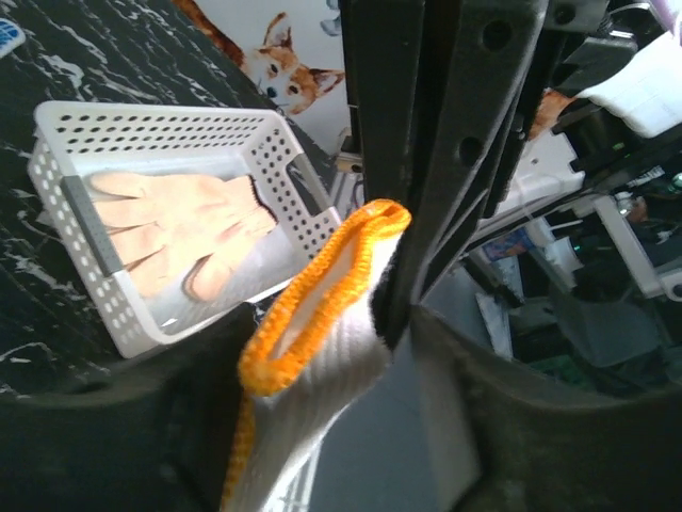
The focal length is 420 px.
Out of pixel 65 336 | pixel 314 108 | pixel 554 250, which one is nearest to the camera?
pixel 65 336

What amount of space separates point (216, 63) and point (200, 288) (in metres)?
0.389

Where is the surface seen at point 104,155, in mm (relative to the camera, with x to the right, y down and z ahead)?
(-224, -103, 407)

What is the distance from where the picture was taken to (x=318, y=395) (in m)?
0.108

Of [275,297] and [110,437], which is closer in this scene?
[110,437]

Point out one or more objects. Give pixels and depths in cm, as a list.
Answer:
- cuff (320, 309): 10.4 cm

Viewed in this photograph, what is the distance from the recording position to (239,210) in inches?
19.63

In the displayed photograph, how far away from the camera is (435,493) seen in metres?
0.105

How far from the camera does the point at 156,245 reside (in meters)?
0.409

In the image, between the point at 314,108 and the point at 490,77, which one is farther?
the point at 314,108

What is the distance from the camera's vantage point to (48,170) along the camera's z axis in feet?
1.107

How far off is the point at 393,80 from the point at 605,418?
0.108 metres

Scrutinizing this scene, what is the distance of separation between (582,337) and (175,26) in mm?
1868

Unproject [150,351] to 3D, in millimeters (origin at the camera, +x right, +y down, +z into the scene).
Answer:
(-148, 74, 338)

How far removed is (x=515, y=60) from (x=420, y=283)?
74 mm

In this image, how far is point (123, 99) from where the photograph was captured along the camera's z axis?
47.6 centimetres

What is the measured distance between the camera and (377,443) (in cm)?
53.2

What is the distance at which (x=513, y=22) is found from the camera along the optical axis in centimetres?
10.8
